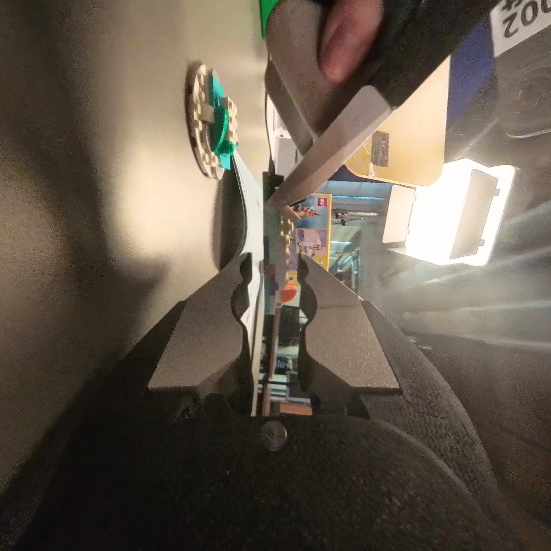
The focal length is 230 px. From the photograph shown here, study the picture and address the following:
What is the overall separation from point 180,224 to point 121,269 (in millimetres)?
50

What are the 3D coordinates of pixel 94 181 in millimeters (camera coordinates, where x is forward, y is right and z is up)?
(71, -56, 29)

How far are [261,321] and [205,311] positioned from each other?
0.487m

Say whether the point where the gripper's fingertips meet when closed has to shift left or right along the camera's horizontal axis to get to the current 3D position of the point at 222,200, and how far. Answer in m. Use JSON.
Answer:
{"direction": "left", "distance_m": 0.045}

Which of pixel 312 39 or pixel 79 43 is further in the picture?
pixel 312 39

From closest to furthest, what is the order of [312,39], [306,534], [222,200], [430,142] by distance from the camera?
[306,534] → [312,39] → [222,200] → [430,142]

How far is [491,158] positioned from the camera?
8.691 ft

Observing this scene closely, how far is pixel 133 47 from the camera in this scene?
8.4cm

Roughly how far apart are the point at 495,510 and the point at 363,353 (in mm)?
38

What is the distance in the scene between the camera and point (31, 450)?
5.8 centimetres

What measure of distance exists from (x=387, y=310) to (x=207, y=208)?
514.2cm

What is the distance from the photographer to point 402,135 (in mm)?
474

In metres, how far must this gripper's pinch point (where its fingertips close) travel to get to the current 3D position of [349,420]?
0.112

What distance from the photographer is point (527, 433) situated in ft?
7.154

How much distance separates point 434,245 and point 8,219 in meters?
0.646

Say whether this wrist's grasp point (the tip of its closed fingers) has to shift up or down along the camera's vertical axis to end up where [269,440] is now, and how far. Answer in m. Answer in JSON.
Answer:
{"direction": "down", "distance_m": 0.051}

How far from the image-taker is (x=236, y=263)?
12.0 centimetres

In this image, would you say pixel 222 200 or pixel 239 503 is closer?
pixel 239 503

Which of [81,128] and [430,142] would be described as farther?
[430,142]

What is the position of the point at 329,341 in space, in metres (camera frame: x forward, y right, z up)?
(0.077, 0.018, -0.022)

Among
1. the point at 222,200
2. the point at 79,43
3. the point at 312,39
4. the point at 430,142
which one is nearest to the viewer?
the point at 79,43

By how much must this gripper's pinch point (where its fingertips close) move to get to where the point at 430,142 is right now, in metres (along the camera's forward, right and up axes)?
(0.335, 0.328, 0.268)

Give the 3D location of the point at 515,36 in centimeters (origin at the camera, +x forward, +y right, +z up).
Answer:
(12.1, 12.5, 12.5)

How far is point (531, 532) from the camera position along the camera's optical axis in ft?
6.492

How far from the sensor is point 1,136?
0.159 ft

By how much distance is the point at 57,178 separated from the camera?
0.060 m

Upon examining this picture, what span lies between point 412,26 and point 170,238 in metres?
0.126
